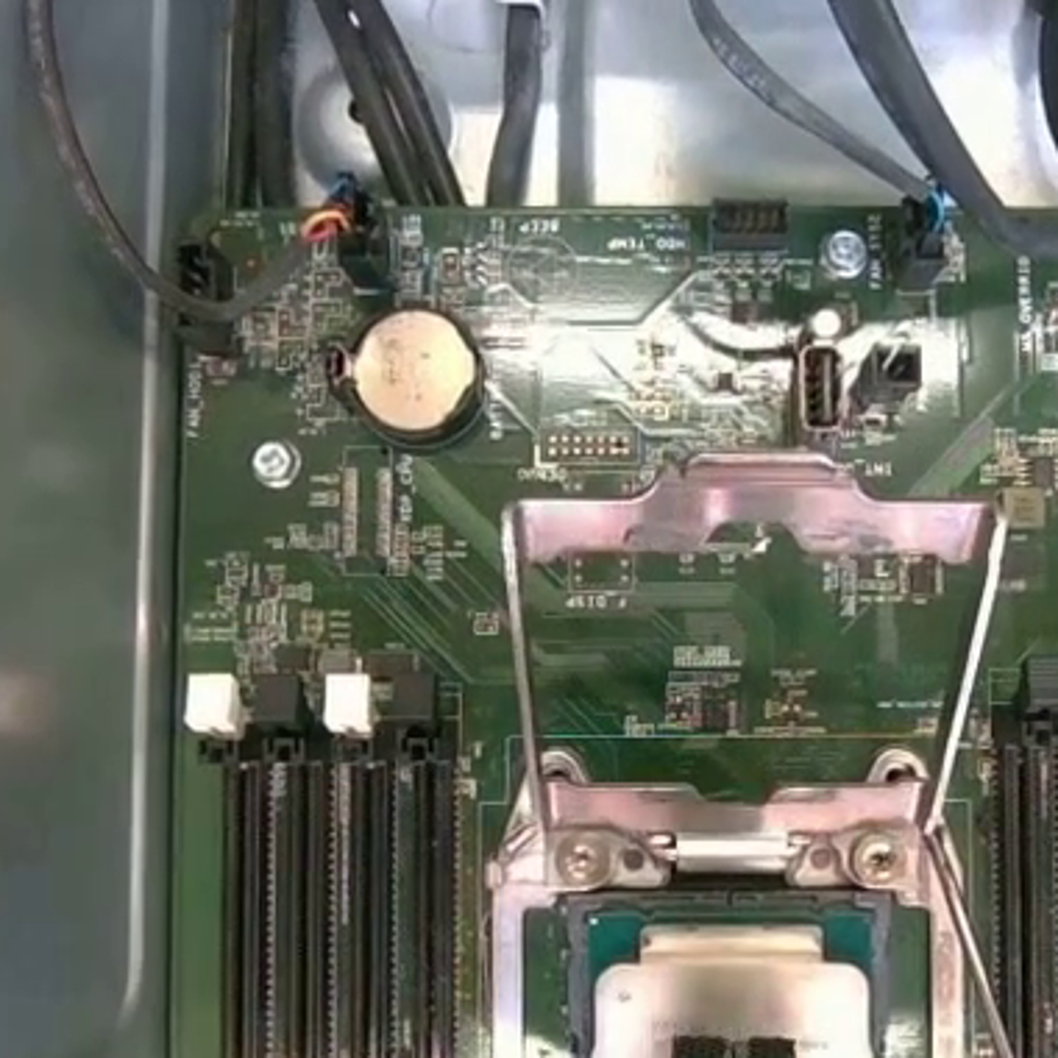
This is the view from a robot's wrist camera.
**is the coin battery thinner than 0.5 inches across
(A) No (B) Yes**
A

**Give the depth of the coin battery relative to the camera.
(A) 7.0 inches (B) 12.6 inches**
A

